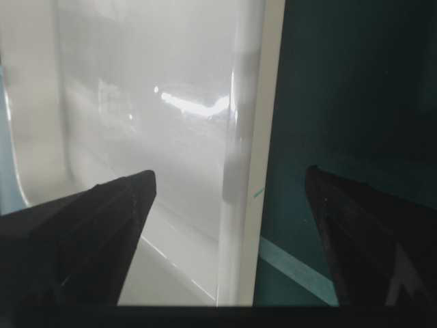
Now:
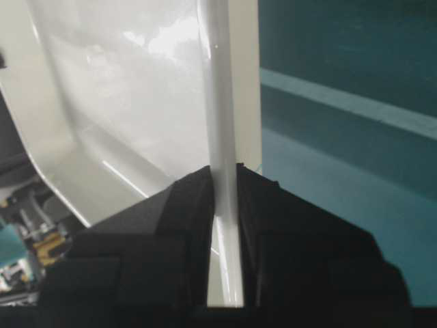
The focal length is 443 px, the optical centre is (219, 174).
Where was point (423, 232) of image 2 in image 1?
out of view
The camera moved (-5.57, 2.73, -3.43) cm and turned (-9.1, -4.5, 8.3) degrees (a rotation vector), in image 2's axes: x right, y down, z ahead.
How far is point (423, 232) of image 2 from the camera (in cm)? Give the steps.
In image 1: out of view, so can't triangulate
Depth ~ 26.2 cm
